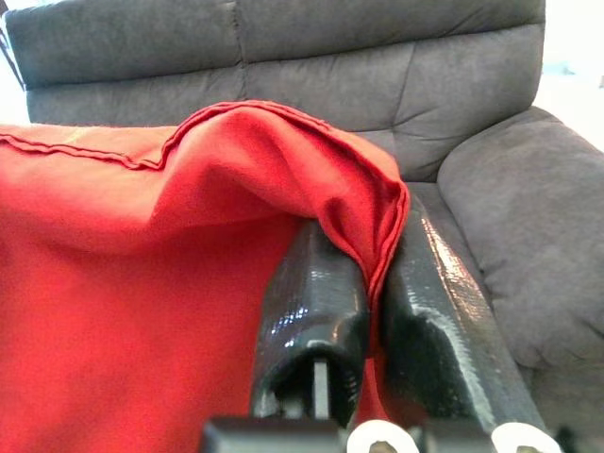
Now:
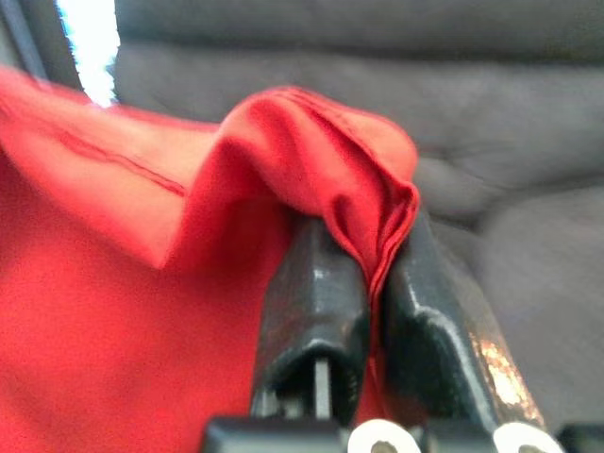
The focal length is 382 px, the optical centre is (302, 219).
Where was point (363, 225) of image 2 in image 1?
moved
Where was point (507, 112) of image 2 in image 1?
[427, 80]
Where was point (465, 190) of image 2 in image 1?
[413, 148]
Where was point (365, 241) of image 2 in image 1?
moved
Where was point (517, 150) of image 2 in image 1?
[443, 107]
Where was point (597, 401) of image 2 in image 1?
[577, 238]
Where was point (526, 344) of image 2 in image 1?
[515, 228]
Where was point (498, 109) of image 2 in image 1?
[420, 78]
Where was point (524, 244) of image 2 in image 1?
[477, 171]
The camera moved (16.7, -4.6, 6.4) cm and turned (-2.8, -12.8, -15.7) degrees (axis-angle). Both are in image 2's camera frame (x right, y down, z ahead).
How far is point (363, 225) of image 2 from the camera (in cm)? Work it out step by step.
Same point in image 1: it moved, so can't triangulate
Depth: about 5.9 cm
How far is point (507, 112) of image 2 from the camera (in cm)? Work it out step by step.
Same point in image 1: (427, 80)
Lens distortion: small
With the camera's turn undone = (427, 80) rotated by (2.8, 12.8, 15.7) degrees = (576, 98)
Disparity in x = 576 - 507 = 69 px
Pixels from centre = 576 - 302 = 274 px
Depth = (focal length * move right - pixels from centre * move ahead) / disparity = (382 * 16.7 - 274 * 6.4) / 69 = (6379.4 - 1753.6) / 69 = 4625.8 / 69 = 67.0 cm
